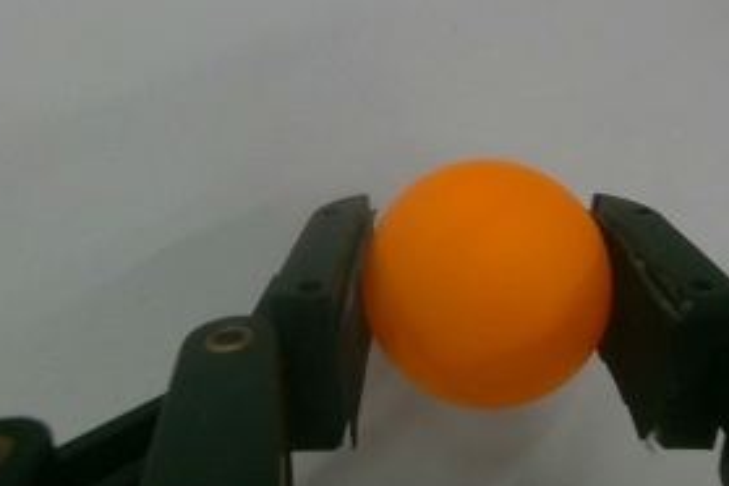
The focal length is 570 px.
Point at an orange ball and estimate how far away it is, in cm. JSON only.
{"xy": [489, 262], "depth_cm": 6.9}
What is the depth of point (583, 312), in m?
0.073
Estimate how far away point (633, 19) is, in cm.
20.2
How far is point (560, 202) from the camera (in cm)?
7.8
